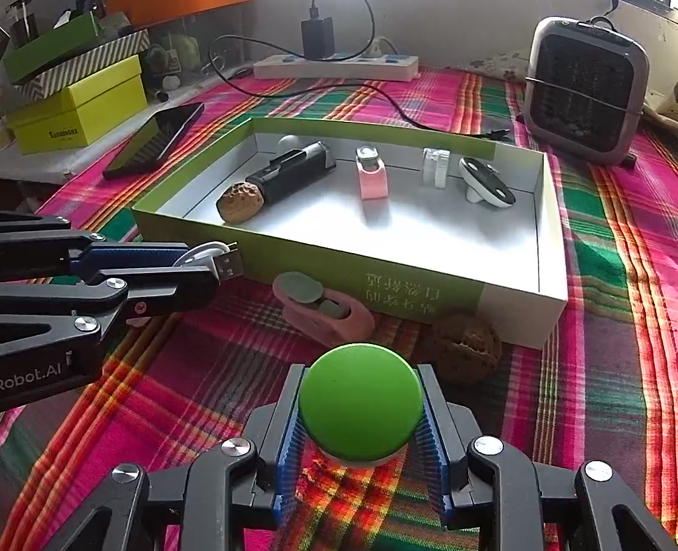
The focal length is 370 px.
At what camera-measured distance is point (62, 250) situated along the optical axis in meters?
0.126

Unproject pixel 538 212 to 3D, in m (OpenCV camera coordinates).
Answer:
(0.131, -0.042, 0.219)

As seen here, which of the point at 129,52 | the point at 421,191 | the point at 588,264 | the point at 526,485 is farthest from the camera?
the point at 129,52

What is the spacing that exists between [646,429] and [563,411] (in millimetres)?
48

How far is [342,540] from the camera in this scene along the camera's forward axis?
0.107 meters

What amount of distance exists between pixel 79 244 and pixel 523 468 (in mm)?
173

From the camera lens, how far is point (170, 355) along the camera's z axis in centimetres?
17.0

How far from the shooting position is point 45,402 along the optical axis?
0.150 m

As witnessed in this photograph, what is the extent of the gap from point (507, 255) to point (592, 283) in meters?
0.056

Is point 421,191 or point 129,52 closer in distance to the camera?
point 421,191

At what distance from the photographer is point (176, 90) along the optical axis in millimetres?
565

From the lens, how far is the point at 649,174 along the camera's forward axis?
28.0cm

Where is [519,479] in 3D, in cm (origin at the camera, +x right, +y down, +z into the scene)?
(3.7, 4.2, 6.2)

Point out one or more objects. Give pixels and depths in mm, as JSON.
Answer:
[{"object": "green-capped round knob", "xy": [359, 399], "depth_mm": 94}]

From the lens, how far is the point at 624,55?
20.4 centimetres

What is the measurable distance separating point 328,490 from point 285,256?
0.340 ft

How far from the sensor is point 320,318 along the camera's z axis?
0.515 feet

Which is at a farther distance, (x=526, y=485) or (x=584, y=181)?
(x=584, y=181)
